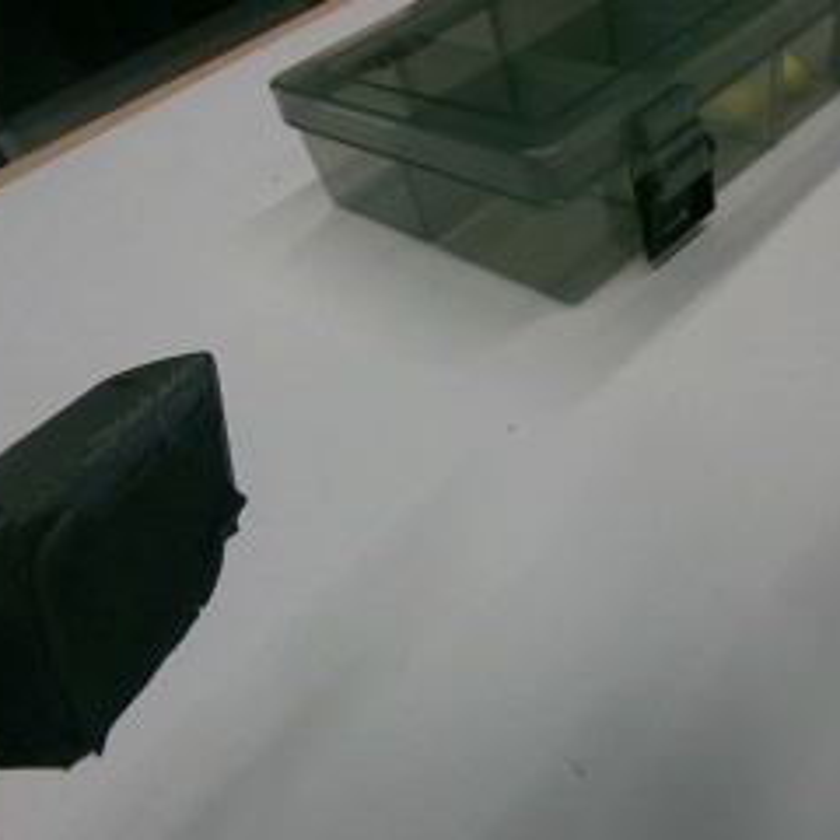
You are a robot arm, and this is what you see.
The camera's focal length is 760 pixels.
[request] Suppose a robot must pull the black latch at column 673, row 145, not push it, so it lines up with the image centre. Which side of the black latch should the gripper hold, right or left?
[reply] left
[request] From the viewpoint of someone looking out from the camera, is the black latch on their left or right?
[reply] right
